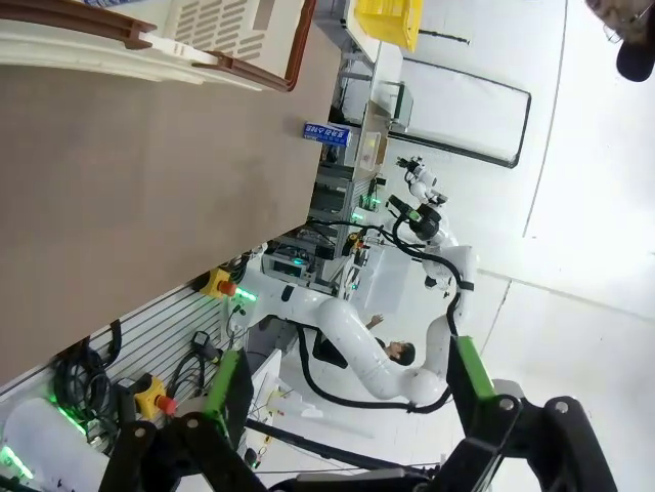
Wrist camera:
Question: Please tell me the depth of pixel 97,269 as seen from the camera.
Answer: Estimated at 42.8cm.

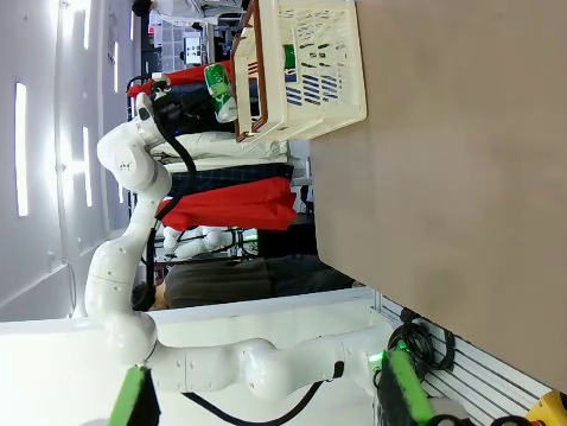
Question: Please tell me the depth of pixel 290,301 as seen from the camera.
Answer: Estimated at 213.9cm.

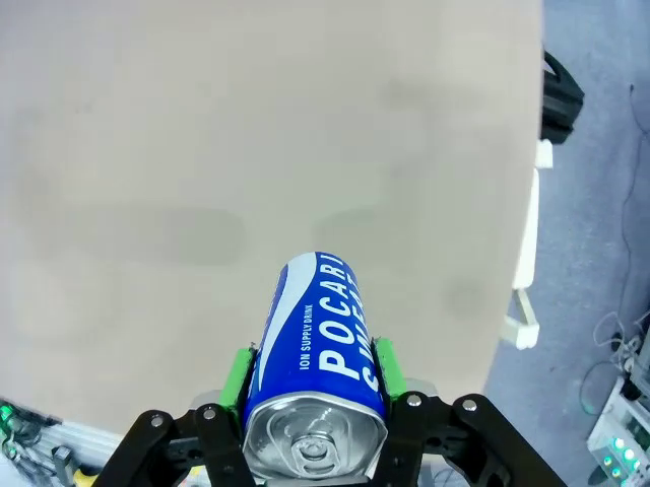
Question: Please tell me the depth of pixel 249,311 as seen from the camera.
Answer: Estimated at 33.5cm.

